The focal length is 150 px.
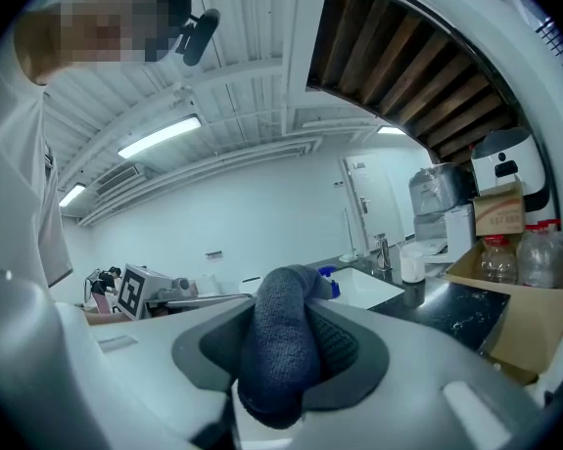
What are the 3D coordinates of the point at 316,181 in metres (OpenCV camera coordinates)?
(0.671, -0.833, 2.712)

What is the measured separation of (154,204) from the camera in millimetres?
2525

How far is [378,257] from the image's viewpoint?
606mm

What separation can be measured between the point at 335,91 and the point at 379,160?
2.113 m

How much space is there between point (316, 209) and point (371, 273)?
2.133 meters

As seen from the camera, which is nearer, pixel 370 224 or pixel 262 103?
pixel 262 103

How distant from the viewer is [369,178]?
2.744m

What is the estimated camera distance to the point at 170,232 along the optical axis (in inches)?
98.75

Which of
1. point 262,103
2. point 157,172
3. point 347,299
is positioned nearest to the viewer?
point 347,299

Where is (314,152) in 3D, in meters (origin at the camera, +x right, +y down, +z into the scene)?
(0.666, -1.471, 2.756)

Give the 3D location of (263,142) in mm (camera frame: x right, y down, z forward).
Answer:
(-338, -1576, 2591)

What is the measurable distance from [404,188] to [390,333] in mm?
3964

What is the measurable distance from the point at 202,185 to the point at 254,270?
1886 mm

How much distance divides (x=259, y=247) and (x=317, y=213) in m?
1.216

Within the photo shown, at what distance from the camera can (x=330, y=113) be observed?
2076 mm

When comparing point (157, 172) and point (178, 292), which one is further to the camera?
point (157, 172)

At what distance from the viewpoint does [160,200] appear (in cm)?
254.0

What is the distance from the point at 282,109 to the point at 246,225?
6.209 ft

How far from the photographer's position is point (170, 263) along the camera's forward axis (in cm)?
245.4

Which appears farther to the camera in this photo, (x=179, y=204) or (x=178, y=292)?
(x=179, y=204)

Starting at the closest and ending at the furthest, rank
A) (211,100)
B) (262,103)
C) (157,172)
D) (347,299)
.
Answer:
1. (347,299)
2. (211,100)
3. (262,103)
4. (157,172)

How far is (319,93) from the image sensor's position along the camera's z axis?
4.719ft

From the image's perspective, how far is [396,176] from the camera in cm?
277.2
